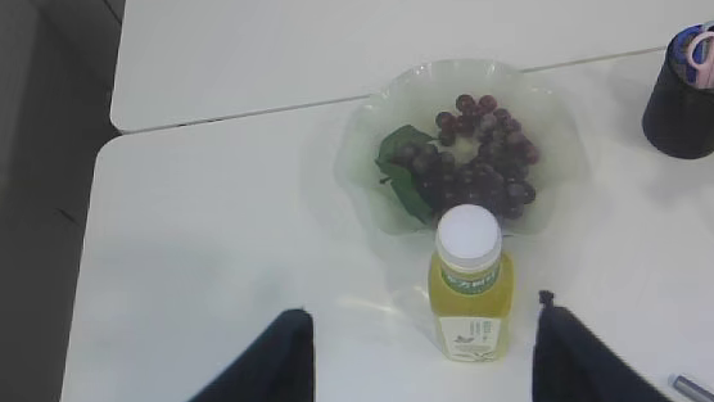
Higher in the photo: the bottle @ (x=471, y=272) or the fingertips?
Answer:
the bottle @ (x=471, y=272)
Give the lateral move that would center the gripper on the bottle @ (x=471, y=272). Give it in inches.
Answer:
1.3 inches right
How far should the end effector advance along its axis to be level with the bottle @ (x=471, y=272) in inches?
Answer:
9.8 inches
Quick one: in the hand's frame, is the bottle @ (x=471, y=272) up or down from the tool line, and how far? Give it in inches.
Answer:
4.7 inches down
